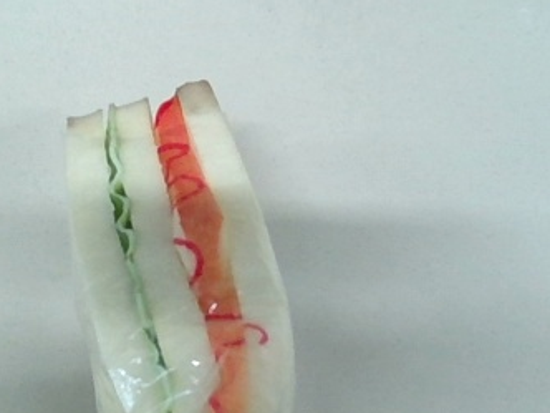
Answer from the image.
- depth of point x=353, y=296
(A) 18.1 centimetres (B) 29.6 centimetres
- (B)
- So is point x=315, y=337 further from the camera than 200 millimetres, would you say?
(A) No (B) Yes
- (B)
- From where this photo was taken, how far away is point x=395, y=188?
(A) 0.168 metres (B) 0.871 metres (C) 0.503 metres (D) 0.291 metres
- (D)
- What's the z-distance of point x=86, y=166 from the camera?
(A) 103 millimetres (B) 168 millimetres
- (B)
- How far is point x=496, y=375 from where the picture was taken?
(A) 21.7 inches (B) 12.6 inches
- (B)
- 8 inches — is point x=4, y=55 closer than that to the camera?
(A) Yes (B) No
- (B)
